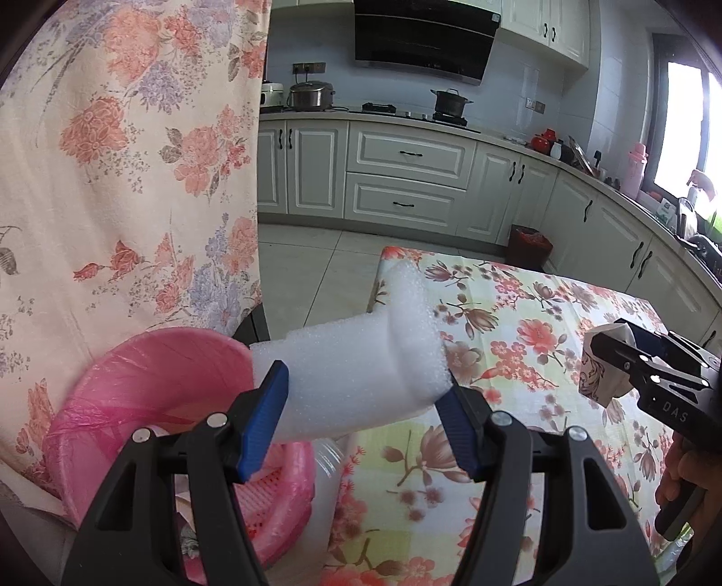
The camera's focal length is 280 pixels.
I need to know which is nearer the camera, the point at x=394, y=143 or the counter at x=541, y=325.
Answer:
the counter at x=541, y=325
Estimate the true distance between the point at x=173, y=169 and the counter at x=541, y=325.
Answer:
approx. 0.600 m
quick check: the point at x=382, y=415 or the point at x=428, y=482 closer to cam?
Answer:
the point at x=382, y=415
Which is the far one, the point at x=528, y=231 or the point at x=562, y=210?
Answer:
the point at x=528, y=231
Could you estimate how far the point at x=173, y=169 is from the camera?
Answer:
approx. 0.292 m
